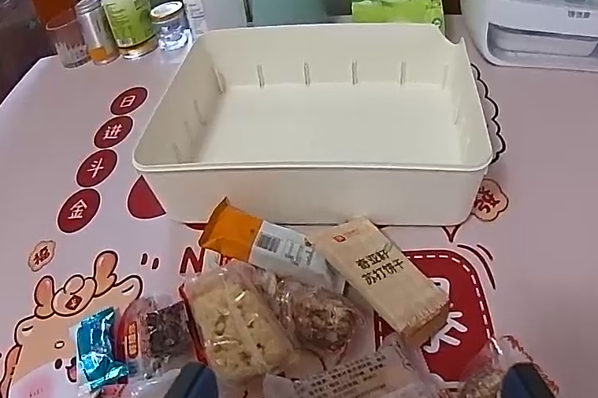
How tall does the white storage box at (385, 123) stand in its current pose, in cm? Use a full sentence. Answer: As it sits, the white storage box at (385, 123) is 8.4 centimetres tall.
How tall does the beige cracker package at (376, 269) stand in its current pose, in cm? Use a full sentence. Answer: As it sits, the beige cracker package at (376, 269) is 3.1 centimetres tall.
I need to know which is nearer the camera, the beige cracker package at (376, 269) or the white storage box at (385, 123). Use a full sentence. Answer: Comparing how far the beige cracker package at (376, 269) and the white storage box at (385, 123) are from the camera, the nearer is the beige cracker package.
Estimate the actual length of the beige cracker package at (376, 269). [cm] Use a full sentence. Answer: Judging from the image, the beige cracker package at (376, 269) is about 12.2 centimetres long.
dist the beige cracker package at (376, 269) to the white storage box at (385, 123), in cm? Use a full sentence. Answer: Taking depth into account, the beige cracker package at (376, 269) and the white storage box at (385, 123) are 21.5 centimetres apart.
